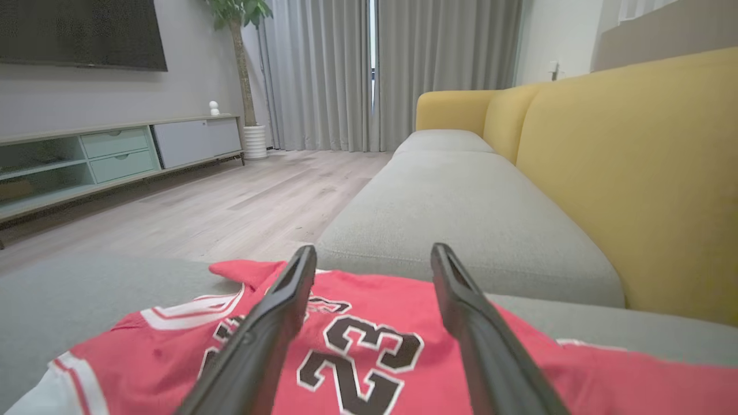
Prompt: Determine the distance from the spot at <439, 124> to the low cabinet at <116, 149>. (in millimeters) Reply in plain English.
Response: The segment joining the spot at <439, 124> and the low cabinet at <116, 149> has a length of 2399 mm.

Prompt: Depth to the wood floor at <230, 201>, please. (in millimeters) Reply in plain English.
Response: In camera coordinates, the wood floor at <230, 201> has a depth of 1879 mm.

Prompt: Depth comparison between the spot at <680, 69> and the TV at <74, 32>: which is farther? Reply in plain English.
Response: Of the spot at <680, 69> and the TV at <74, 32>, the camera is farther from the TV at <74, 32>.

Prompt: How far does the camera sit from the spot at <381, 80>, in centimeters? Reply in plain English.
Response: Measured from the camera, the spot at <381, 80> is 329.1 cm away.

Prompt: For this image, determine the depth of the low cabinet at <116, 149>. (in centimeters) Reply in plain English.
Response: Seen from the camera, the low cabinet at <116, 149> lies at a depth of 174.4 cm.

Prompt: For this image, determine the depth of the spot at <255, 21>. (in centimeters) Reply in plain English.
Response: The depth of the spot at <255, 21> is 271.6 cm.

